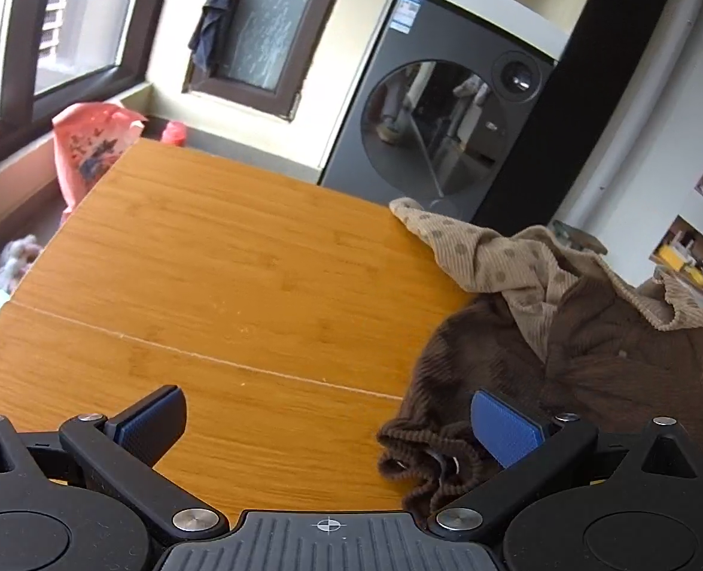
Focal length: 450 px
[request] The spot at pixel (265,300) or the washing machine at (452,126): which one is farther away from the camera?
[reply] washing machine at (452,126)
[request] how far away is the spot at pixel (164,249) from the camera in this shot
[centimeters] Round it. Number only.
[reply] 29
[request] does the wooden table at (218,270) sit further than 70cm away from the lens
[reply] nope
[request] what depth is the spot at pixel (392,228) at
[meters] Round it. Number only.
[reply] 0.45
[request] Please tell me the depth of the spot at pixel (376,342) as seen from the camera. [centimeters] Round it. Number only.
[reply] 31
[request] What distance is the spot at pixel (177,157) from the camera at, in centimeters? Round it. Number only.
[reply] 40
